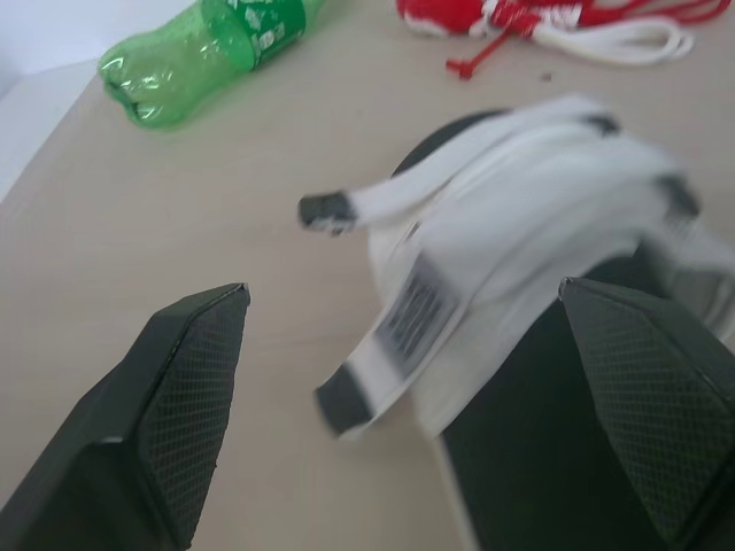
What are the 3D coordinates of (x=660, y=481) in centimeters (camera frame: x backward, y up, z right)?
(-6.9, -3.2, 4.5)

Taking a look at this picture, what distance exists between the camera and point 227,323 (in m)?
0.09

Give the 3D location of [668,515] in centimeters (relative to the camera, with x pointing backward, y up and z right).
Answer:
(-6.7, -3.7, 4.5)

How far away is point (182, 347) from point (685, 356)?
74 mm

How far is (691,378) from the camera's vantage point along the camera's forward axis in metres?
0.06

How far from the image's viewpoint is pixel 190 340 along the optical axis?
70mm

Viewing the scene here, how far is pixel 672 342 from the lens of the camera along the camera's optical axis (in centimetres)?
6.8

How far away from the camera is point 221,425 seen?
8.3 centimetres

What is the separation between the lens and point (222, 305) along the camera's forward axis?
8.6 centimetres

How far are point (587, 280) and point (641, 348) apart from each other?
0.092 ft

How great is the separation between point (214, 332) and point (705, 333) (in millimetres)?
83

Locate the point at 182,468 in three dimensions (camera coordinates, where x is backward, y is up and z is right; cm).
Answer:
(-6.7, -2.9, -2.8)

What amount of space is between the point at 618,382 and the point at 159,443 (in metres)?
0.08

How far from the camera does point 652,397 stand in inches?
2.75

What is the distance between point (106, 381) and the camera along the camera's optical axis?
63 millimetres

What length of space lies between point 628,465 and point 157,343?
3.17 inches

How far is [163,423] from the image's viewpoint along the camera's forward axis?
0.06 metres
